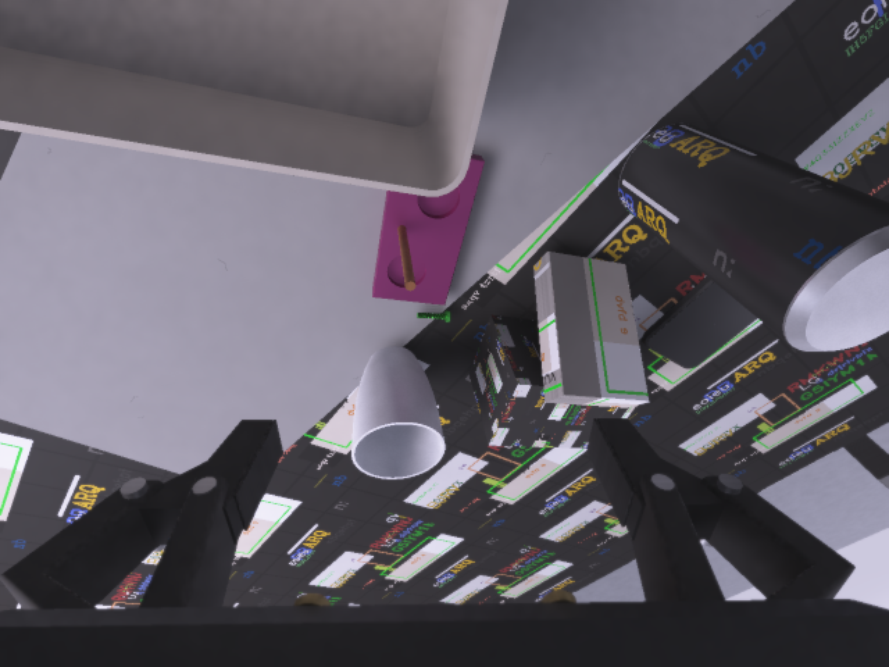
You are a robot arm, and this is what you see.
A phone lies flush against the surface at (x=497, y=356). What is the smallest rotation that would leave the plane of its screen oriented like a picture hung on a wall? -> 0 deg
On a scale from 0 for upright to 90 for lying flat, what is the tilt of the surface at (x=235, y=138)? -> 0 deg
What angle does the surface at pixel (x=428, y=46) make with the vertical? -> 90 deg
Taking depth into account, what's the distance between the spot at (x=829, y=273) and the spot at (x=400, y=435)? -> 9.2 inches
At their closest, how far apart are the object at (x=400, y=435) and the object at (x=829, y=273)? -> 6.2 inches
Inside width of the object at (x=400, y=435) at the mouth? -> 2.0 inches
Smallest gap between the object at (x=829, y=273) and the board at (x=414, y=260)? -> 3.2 inches
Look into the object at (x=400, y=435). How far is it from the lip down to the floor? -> 2.9 inches
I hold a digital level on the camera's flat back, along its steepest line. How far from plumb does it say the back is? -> 50 deg
